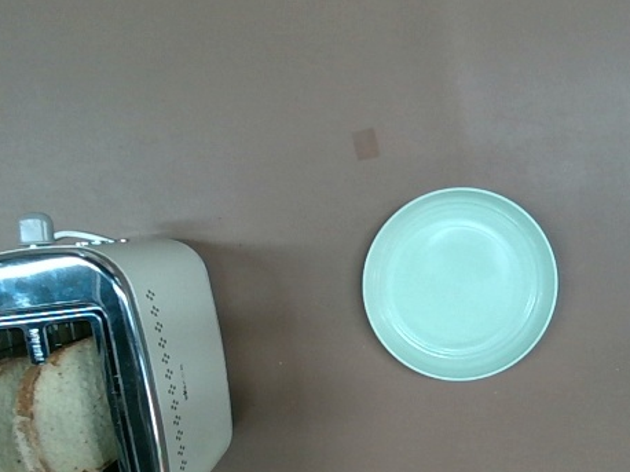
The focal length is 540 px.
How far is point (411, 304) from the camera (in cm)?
56.2
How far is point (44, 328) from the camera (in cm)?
39.4
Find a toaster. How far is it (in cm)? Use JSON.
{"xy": [136, 296], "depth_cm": 40.4}
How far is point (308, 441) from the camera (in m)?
0.595
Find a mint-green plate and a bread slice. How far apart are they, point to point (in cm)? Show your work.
Mint-green plate: pixel (461, 270), depth ≈ 55.8 cm
Bread slice: pixel (63, 428), depth ≈ 38.4 cm
Offset across the image ≈ 33.4 cm
Depth offset = 55.8 - 38.4 = 17.4 cm
Straight-line distance = sqrt(offset across the image^2 + depth offset^2) = sqrt(33.4^2 + 17.4^2) = 37.7 cm
